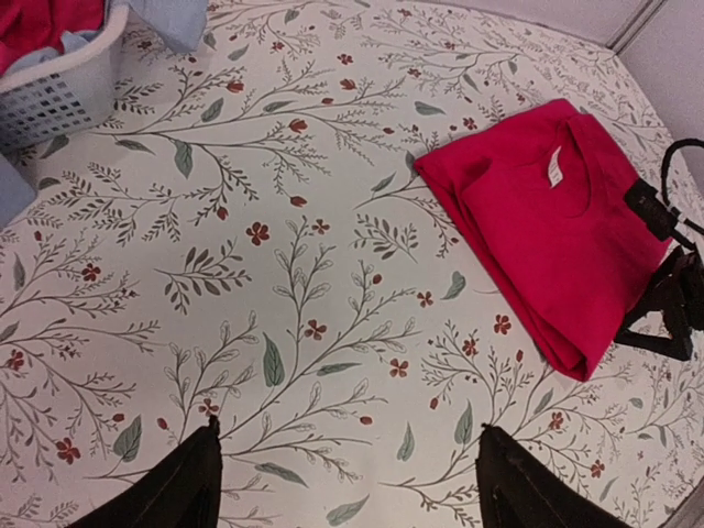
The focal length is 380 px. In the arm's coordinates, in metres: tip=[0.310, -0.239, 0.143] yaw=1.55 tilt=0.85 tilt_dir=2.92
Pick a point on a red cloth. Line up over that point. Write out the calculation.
Red cloth: at (570, 257)
Spot straight below the gripper: (301, 421)
Offset right in the image ≈ 0.227 m
Offset up in the image ≈ 0.123 m
Image right, in the arm's axes = (cos(yaw), sin(yaw)) = (cos(1.55), sin(1.55)) = (0.021, 1.000)
Image up, in the arm's axes = (-sin(yaw), cos(yaw)) = (-1.000, 0.021)
Move = offset right · image right + offset up · image up = 0.227 · (0.021, 1.000) + 0.123 · (-1.000, 0.021) = (-0.118, 0.230) m
Goal = tip + move = (0.310, -0.239) + (-0.118, 0.230) = (0.192, -0.009) m
Distance to move = √((-0.118)² + 0.230²) = 0.259 m
Lined up to begin with (within 0.02 m)? 0.259 ≥ 0.02, so no
